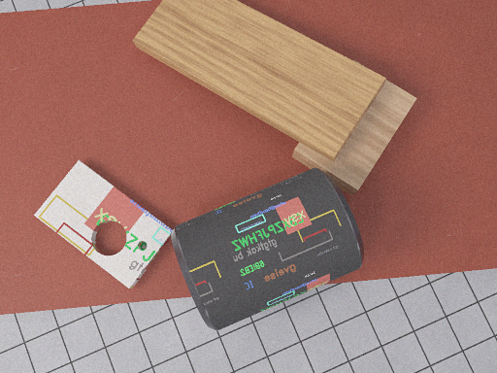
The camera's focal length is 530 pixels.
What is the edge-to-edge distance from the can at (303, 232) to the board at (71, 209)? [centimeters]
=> 1.2
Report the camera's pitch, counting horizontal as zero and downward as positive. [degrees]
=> 80
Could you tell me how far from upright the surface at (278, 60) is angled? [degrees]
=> 81
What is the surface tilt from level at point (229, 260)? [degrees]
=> 0
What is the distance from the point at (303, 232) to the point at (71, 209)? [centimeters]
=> 17.6
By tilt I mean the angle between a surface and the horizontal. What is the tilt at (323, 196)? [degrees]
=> 21
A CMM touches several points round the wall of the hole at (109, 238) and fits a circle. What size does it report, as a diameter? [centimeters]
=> 2.6
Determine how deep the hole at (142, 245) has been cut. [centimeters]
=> 0.9
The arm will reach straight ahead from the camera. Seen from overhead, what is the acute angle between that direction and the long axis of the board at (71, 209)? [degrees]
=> 54
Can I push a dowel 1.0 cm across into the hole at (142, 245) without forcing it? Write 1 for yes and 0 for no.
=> 0
